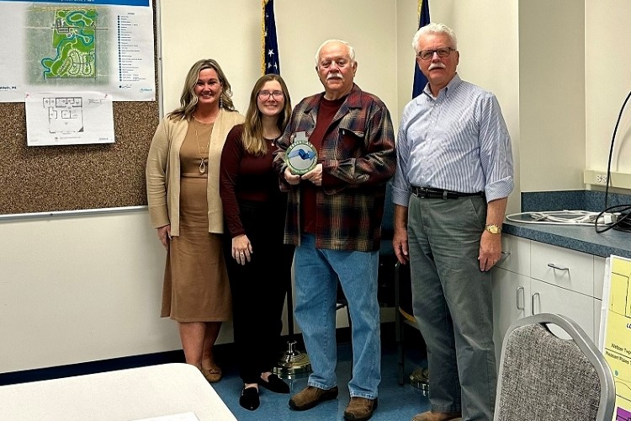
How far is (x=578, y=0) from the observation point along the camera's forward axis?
10.6 ft

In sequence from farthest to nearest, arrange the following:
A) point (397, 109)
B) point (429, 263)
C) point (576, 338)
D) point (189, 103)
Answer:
point (397, 109), point (189, 103), point (429, 263), point (576, 338)

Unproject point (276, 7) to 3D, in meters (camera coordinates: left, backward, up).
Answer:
(0.22, -4.09, 1.13)

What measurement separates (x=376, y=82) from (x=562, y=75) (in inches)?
52.8

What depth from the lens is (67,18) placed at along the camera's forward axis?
3719mm

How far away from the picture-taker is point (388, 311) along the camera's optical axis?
14.7 feet

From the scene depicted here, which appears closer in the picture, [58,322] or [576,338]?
[576,338]

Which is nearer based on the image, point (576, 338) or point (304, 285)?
point (576, 338)

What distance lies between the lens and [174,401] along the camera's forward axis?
1575 millimetres

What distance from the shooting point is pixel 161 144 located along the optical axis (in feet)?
12.1

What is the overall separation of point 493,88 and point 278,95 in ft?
3.29

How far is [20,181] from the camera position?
3705mm

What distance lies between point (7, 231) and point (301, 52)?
6.02 feet

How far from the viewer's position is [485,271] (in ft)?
9.61

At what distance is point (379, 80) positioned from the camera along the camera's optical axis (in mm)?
4371

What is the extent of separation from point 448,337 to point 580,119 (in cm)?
115

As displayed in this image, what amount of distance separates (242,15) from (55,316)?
6.19ft

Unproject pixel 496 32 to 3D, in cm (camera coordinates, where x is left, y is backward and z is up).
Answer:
(-83, -338, 82)

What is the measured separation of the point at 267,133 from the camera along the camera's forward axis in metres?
3.46

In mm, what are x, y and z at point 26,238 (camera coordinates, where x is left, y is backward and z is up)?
(1468, -3740, -143)

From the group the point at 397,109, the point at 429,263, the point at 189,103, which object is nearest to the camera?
the point at 429,263

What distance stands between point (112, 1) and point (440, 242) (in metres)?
2.13

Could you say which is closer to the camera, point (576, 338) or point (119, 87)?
point (576, 338)
